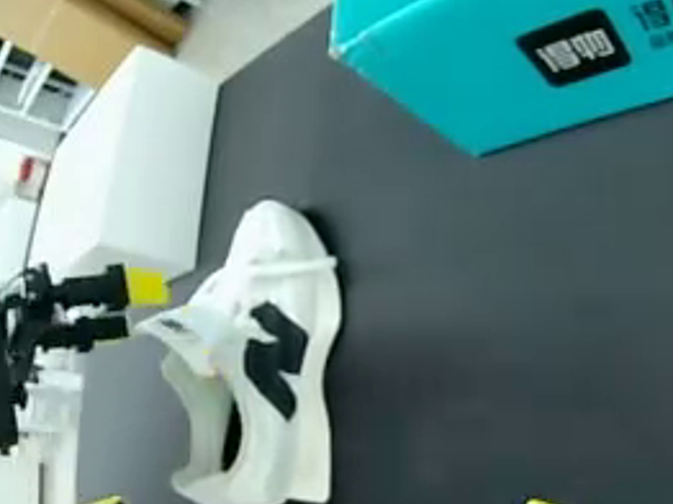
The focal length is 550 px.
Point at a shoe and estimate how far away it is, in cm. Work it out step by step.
Pixel: (250, 343)
Edge pixels: (165, 358), (327, 358)
Apparent size = 327 - 165 = 162 px
Real size ~ 13.9 cm
Distance from the camera = focal length * real size / apparent size = 550 * 13.9 / 162 = 47.2 cm
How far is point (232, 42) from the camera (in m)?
2.530
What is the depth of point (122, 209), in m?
0.616
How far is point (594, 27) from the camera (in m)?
0.242
